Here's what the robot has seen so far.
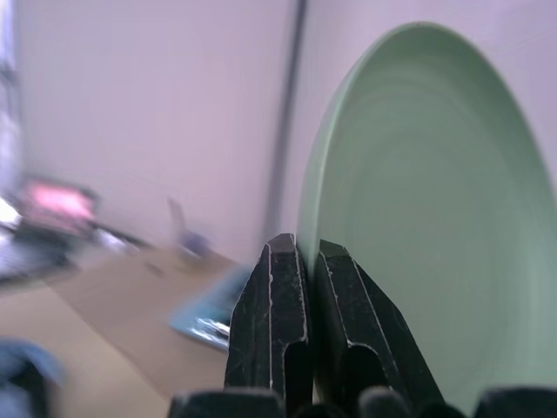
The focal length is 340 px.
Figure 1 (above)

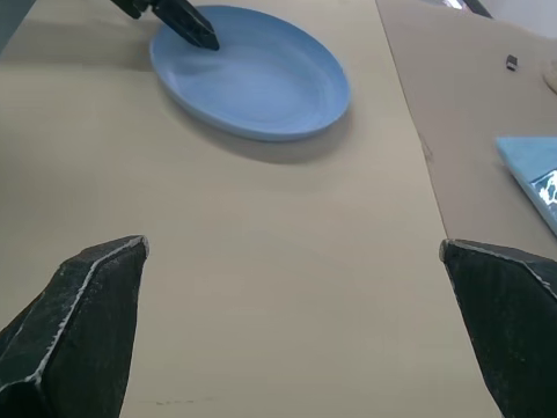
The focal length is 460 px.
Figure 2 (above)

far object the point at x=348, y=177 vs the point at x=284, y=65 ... The point at x=284, y=65.
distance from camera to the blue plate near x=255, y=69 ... 456 mm.
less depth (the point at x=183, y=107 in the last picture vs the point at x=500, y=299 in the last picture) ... The point at x=500, y=299 in the last picture.
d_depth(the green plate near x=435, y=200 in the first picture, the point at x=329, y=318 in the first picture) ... 87 mm.
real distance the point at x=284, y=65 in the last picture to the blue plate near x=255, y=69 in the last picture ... 36 mm.
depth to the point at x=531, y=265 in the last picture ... 76 mm.
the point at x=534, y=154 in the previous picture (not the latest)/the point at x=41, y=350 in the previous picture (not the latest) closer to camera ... The point at x=534, y=154 in the previous picture (not the latest).
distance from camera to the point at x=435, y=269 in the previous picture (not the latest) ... 148 mm.
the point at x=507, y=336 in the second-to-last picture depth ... 168 mm.
